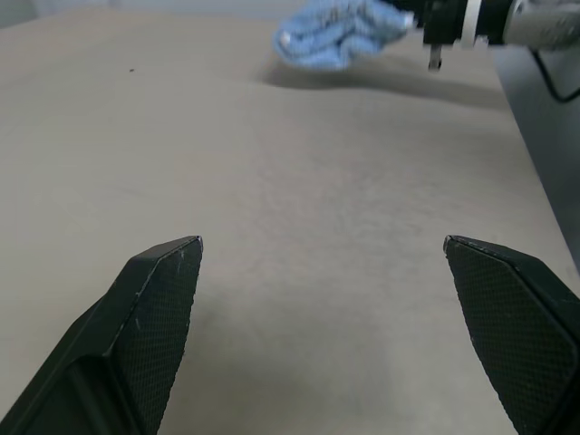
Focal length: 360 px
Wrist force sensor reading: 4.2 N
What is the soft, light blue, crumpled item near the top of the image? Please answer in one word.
Cloth

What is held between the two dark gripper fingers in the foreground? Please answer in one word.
Nothing

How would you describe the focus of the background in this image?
Soft and slightly blurred

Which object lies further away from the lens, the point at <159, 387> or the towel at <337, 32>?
The towel at <337, 32>.

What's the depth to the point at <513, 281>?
7.2 centimeters.

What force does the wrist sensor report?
4.2 N

